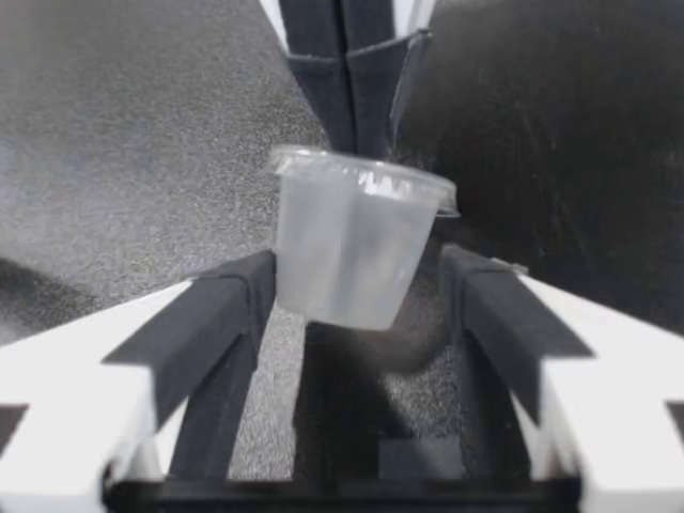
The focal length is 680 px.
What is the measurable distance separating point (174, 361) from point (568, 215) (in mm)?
113

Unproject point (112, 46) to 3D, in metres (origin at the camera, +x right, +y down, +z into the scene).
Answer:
(-0.080, -0.078, 0.242)

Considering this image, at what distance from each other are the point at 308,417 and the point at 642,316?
0.08 m

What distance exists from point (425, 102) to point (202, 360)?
123mm

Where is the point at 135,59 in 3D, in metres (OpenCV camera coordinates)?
(-0.070, -0.072, 0.235)

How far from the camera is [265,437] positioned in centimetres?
16.2

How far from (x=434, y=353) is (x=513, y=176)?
0.05 metres

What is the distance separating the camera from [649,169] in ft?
0.52

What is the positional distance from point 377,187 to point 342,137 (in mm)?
25

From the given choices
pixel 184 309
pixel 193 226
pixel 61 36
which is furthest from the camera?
pixel 61 36

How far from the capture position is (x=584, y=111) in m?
0.17

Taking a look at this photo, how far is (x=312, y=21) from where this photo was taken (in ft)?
0.37

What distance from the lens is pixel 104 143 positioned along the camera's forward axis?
8.76 inches

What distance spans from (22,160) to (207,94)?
0.07m

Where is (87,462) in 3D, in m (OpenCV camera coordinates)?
(-0.021, 0.016, 0.057)

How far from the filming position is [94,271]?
201 mm

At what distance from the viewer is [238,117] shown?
0.21m

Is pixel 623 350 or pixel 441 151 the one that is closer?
pixel 623 350

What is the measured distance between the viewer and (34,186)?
0.23 m

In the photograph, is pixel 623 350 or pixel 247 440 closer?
pixel 623 350

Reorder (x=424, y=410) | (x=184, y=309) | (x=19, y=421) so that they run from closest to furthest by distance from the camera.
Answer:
1. (x=19, y=421)
2. (x=184, y=309)
3. (x=424, y=410)

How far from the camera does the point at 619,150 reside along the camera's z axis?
0.531 ft
